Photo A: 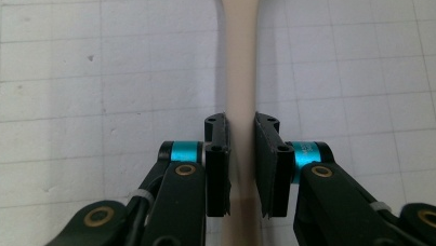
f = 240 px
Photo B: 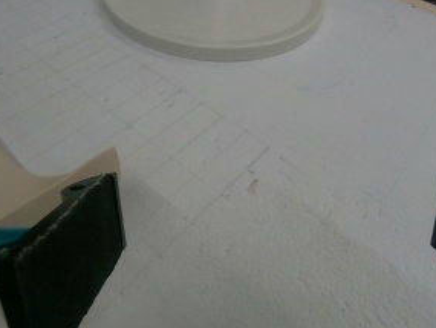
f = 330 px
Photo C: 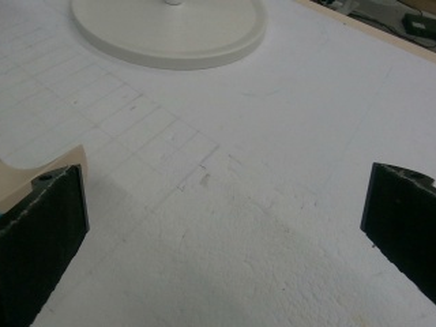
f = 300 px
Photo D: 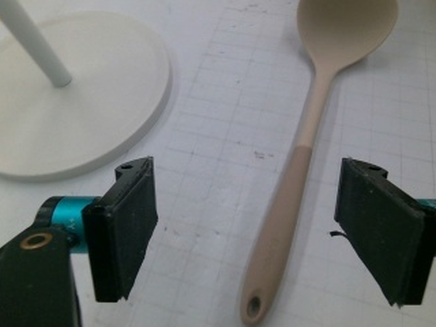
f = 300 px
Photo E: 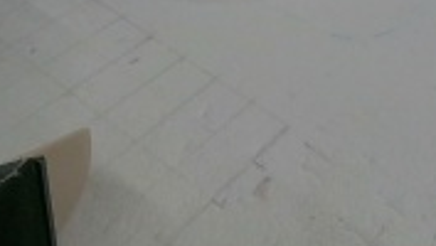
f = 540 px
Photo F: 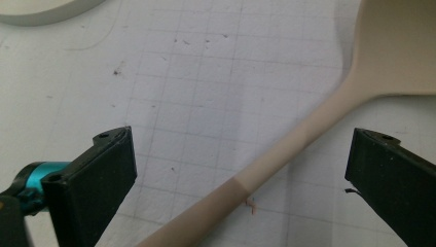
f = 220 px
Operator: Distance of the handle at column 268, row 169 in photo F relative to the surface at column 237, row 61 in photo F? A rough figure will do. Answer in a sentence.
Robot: The handle at column 268, row 169 in photo F lies at a distance from the surface at column 237, row 61 in photo F of about 8 cm.
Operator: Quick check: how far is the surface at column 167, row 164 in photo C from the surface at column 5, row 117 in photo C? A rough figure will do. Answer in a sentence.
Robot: The real-world distance between the surface at column 167, row 164 in photo C and the surface at column 5, row 117 in photo C is approximately 12 cm.
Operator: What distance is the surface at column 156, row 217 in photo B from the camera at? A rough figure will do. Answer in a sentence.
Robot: The range from the camera to the surface at column 156, row 217 in photo B is 17 cm.
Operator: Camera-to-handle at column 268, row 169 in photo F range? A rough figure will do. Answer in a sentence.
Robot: The image puts the handle at column 268, row 169 in photo F at a depth of 14 cm.
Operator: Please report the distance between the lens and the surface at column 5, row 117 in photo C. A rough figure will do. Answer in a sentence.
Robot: The surface at column 5, row 117 in photo C is at a depth of 20 cm.
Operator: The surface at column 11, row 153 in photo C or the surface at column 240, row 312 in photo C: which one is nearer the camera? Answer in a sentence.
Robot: Checking the surface at column 11, row 153 in photo C against the surface at column 240, row 312 in photo C, the one with less depth is the surface at column 240, row 312 in photo C.
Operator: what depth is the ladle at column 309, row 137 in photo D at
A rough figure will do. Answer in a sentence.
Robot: The ladle at column 309, row 137 in photo D has a depth from the camera of 24 cm.
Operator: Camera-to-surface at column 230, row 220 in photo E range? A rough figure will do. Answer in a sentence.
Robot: The surface at column 230, row 220 in photo E sits 18 cm from the camera.
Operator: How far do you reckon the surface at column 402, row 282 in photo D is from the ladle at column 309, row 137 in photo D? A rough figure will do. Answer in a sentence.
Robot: The straight-line distance between the surface at column 402, row 282 in photo D and the ladle at column 309, row 137 in photo D is 17 cm.
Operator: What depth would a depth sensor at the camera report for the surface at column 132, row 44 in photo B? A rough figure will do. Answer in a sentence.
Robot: From where the picture was taken, the surface at column 132, row 44 in photo B is about 27 cm away.
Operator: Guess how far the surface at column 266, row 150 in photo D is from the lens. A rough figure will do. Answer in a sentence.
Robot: From where the picture was taken, the surface at column 266, row 150 in photo D is about 25 cm away.
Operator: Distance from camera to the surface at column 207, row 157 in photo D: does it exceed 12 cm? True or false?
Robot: true
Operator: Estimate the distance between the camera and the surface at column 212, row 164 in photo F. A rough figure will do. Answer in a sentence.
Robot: Along the camera's viewing axis, the surface at column 212, row 164 in photo F is 15 cm out.
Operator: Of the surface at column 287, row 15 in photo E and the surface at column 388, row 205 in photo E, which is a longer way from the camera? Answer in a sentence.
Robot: Looking at the surface at column 287, row 15 in photo E and the surface at column 388, row 205 in photo E, the one further back is the surface at column 287, row 15 in photo E.
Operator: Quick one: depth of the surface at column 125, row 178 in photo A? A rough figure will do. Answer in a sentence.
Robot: Seen from the camera, the surface at column 125, row 178 in photo A lies at a depth of 11 cm.
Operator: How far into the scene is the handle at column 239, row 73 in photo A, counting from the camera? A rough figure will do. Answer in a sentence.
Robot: Relative to the camera, the handle at column 239, row 73 in photo A sits at a depth of 9 cm.
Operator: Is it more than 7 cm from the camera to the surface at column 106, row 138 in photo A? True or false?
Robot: true
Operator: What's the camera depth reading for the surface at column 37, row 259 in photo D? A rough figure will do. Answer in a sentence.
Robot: The image puts the surface at column 37, row 259 in photo D at a depth of 6 cm.
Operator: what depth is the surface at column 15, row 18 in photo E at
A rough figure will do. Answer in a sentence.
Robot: The depth of the surface at column 15, row 18 in photo E is 25 cm.
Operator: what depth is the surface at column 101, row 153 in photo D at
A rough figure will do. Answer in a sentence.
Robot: The estimated depth of the surface at column 101, row 153 in photo D from the camera is 25 cm.
